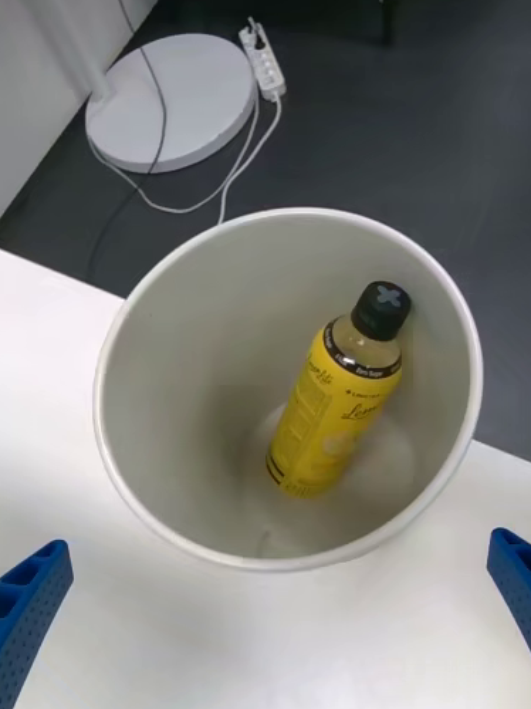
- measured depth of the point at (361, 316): 0.342 metres
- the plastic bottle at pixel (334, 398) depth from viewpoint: 0.362 metres
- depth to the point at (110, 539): 0.510 metres
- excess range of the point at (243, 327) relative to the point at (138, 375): 0.070 metres
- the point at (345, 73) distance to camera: 1.741 metres
